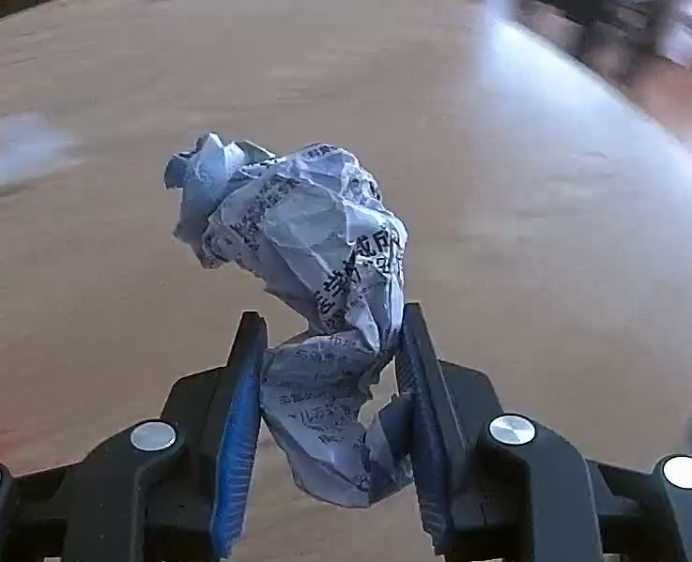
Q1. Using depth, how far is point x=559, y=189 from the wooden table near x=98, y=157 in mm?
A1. roughly 273 millimetres

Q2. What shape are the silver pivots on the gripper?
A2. Round

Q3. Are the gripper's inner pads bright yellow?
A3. No, they're blue

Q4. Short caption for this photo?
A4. Robot gripper holding crumpled paper

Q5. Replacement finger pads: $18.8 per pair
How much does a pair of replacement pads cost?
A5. A pair costs $18.8.

